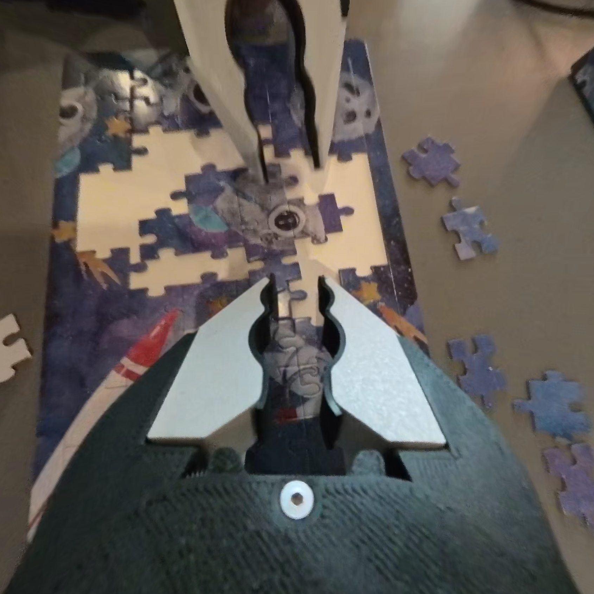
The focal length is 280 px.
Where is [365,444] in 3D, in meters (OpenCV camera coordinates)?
(0.016, 0.035, 0.066)

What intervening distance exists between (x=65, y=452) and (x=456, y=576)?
182 millimetres

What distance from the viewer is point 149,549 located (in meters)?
0.04

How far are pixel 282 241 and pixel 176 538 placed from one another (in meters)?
0.15

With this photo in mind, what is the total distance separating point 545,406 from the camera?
15.8cm

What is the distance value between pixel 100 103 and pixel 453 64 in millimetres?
255

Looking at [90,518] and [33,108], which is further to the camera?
[33,108]

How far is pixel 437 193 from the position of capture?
190mm

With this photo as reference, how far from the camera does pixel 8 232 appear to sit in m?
0.17

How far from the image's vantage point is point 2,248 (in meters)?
0.17

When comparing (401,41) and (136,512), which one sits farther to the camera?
(401,41)

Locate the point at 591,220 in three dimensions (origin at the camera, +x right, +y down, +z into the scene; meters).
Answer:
(0.195, -0.050, 0.188)

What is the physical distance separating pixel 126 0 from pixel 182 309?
0.801 ft

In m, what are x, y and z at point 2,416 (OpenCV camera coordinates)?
(-0.154, 0.063, 0.149)

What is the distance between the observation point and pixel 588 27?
230mm

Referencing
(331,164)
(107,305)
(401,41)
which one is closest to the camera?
(107,305)

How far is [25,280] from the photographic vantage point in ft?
0.55

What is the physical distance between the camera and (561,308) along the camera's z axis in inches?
6.82

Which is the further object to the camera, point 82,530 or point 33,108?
point 33,108

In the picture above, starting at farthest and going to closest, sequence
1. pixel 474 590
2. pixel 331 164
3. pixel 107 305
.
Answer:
1. pixel 331 164
2. pixel 107 305
3. pixel 474 590

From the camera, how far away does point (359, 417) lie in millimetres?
67

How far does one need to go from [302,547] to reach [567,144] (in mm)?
288

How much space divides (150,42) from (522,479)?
0.31 m
